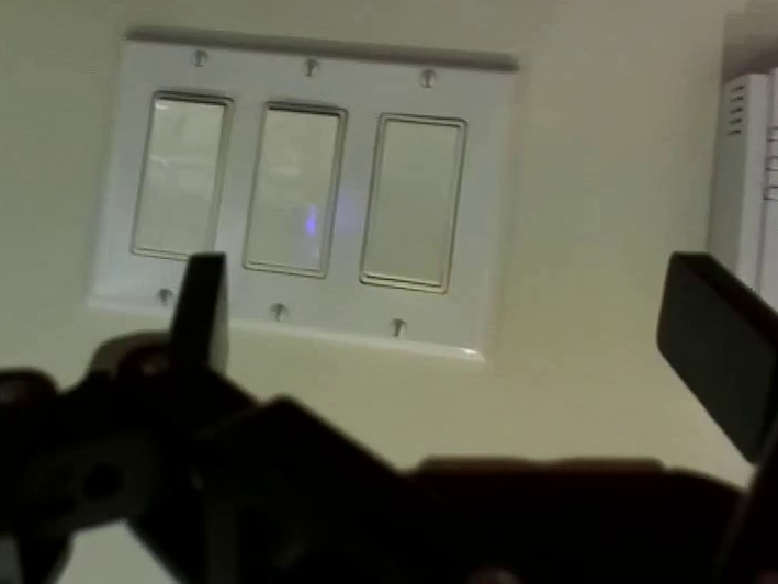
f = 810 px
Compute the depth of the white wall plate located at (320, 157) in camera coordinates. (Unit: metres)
It's about 0.321 m away.
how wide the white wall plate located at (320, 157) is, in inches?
Approximately 6.2 in.
